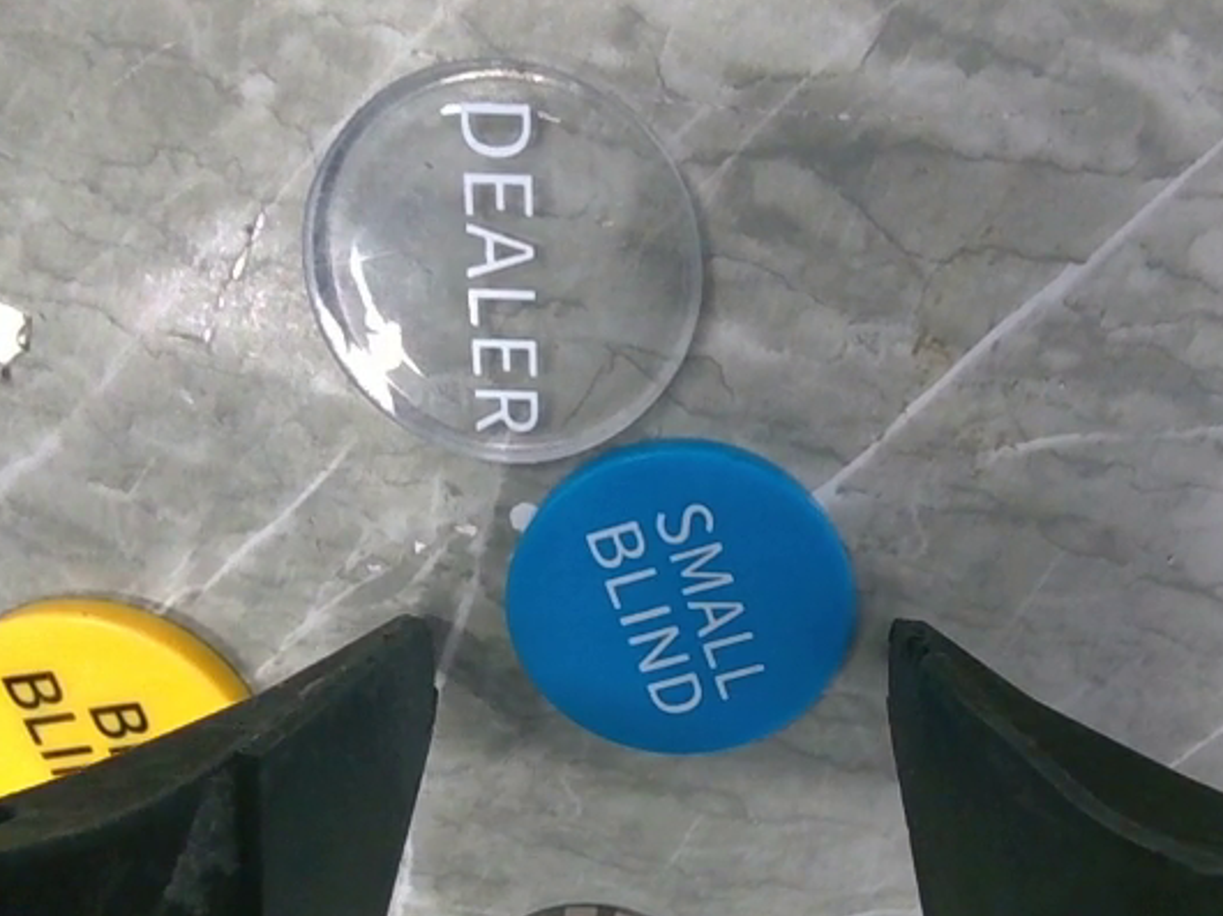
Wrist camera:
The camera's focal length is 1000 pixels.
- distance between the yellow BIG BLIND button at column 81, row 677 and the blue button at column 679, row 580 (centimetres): 9.3
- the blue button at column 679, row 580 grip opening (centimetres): 5.0
